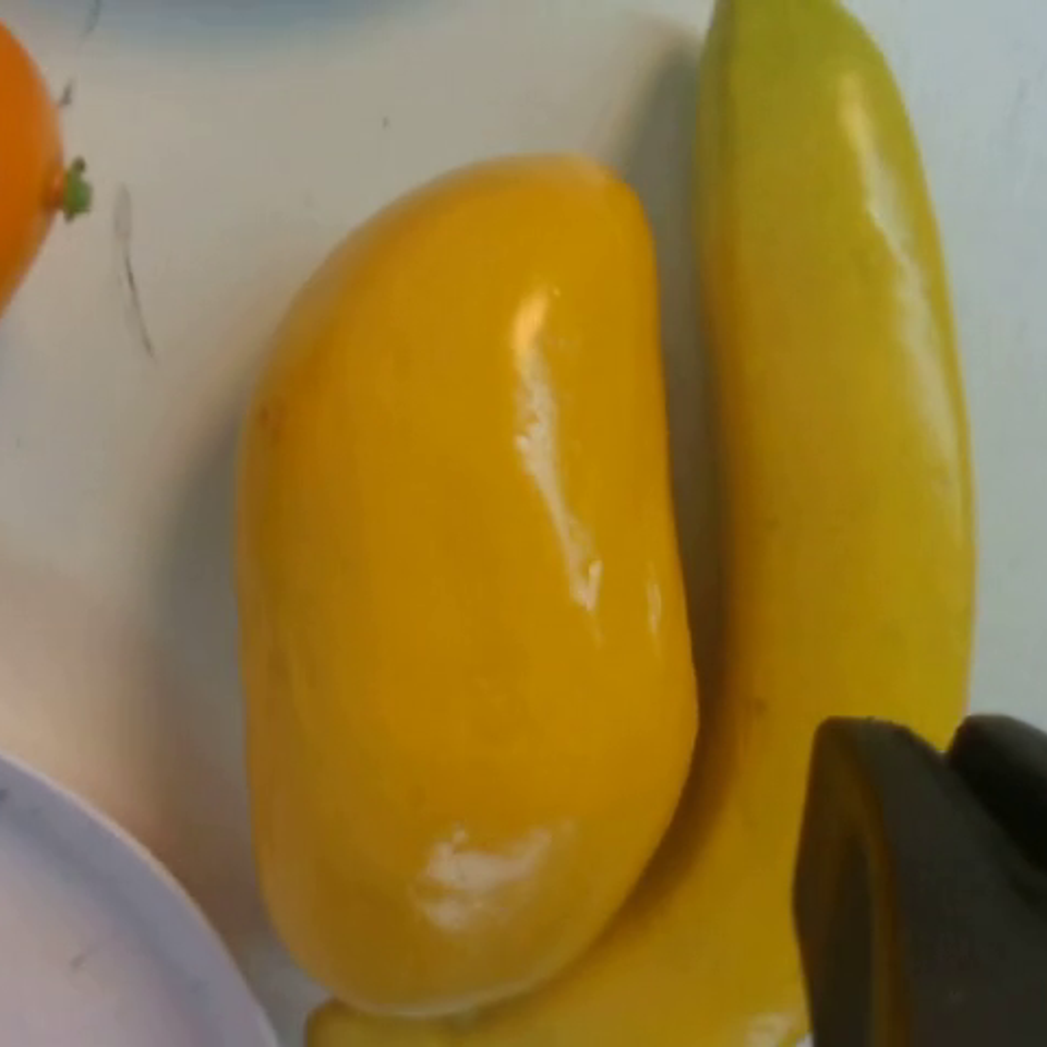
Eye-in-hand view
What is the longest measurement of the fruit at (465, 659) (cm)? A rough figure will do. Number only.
11
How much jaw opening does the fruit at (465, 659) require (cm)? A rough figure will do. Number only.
6
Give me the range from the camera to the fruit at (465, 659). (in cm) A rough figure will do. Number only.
16
